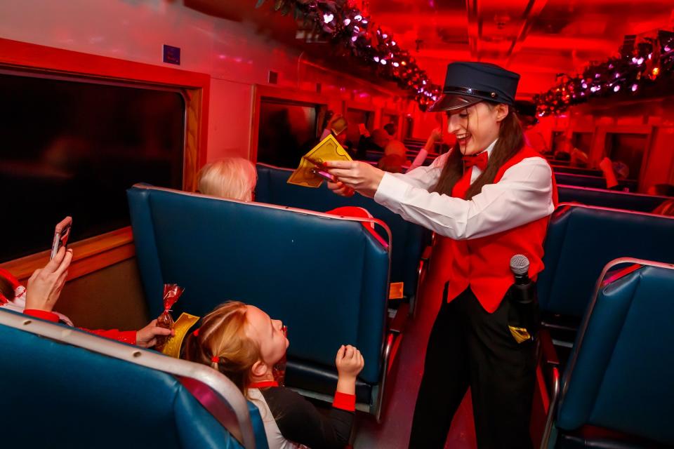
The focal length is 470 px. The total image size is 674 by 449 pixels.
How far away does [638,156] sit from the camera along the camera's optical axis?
7617 millimetres

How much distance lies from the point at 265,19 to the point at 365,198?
6.39 feet

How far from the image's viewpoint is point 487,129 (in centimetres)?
182

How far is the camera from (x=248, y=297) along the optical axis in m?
2.23

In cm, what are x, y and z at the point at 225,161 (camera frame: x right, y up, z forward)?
(-62, 35, 261)

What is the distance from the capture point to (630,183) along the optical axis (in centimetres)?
641

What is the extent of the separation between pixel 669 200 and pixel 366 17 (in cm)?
305

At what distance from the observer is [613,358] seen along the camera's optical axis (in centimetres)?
172

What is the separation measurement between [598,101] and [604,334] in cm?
982

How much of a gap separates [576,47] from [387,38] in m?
5.20

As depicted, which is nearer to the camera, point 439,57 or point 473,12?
point 473,12

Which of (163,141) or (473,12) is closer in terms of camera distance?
(163,141)

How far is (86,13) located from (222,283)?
140 centimetres

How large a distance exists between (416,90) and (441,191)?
8.83 m

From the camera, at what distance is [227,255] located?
2.17 m

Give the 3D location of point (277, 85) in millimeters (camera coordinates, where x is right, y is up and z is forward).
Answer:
(-607, 1420, 4836)

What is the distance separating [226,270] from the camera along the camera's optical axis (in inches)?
86.9

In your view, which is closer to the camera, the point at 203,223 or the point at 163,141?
the point at 203,223

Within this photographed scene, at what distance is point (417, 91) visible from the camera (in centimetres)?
1051

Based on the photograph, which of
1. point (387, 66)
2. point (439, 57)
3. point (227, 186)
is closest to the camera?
point (227, 186)

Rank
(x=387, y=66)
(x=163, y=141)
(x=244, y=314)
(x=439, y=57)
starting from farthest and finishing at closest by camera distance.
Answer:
(x=439, y=57), (x=387, y=66), (x=163, y=141), (x=244, y=314)

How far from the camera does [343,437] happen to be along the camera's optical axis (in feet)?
5.36

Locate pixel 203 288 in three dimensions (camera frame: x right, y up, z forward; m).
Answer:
(-0.64, -0.31, 2.29)
